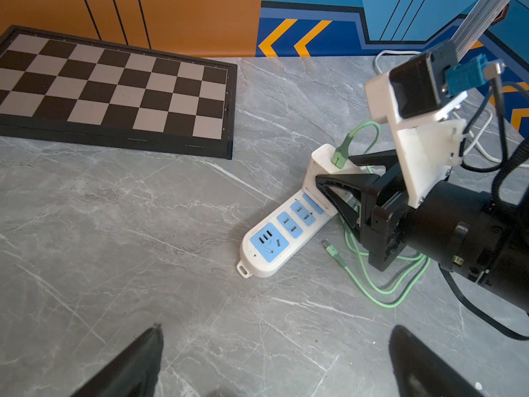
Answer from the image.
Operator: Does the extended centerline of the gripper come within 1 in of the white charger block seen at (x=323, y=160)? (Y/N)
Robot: N
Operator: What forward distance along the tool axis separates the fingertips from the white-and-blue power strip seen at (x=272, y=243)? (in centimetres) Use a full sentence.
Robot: The forward offset of the white-and-blue power strip seen at (x=272, y=243) from the gripper's fingertips along the approach axis is 15.7 cm.
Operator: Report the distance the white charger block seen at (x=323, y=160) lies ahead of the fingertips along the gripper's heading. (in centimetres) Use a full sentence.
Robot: The along-axis distance from the fingertips to the white charger block seen at (x=323, y=160) works out to 18.3 cm.
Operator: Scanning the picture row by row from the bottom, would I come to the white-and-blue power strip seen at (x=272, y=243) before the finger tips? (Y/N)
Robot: N.
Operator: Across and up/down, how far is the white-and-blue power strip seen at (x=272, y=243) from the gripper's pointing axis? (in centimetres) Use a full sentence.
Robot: Aligning the claw with the white-and-blue power strip seen at (x=272, y=243) in gripper coordinates takes 0.5 cm left and 6.7 cm down.
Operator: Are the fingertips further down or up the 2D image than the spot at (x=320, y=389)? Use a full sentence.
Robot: The fingertips are further up in the 2D image.
